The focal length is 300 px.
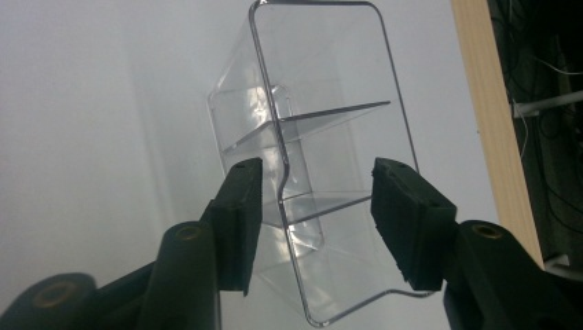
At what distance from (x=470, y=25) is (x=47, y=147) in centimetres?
41.9

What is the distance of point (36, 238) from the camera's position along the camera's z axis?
0.15 m

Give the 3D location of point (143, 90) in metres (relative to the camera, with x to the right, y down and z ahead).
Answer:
(-0.090, -0.046, 0.183)

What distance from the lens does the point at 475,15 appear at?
13.85 inches

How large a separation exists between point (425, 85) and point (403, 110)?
0.577 feet

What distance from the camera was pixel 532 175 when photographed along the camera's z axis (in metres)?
1.40

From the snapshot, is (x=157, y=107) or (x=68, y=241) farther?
(x=157, y=107)

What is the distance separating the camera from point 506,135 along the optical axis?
35.3cm

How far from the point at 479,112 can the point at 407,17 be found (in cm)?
14.4

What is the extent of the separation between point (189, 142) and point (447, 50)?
26.4 centimetres

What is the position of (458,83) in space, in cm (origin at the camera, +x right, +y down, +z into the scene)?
(16.8, -8.1, 29.8)

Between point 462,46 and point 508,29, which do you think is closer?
point 462,46

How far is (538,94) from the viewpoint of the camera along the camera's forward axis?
146.3 centimetres

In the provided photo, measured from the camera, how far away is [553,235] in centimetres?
141.5

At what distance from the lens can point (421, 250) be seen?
0.247 ft

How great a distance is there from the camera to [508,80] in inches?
54.48

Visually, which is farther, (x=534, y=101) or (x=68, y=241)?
(x=534, y=101)
